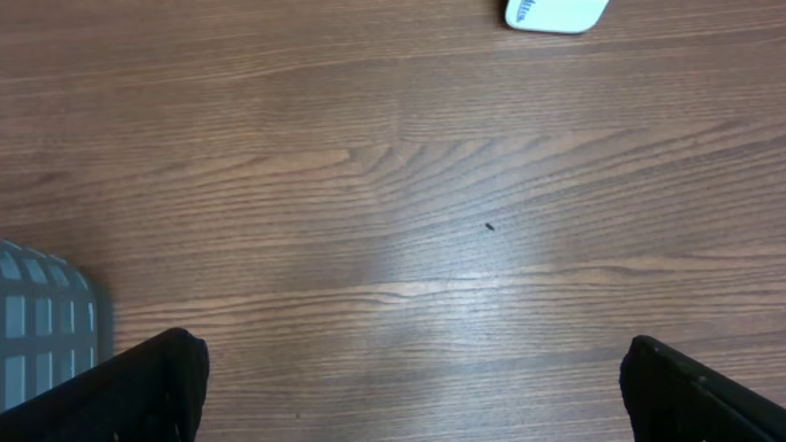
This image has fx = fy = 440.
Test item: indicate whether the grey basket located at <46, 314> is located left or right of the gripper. Left.
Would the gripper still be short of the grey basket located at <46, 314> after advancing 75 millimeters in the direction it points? Yes.
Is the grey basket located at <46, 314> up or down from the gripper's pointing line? Down.
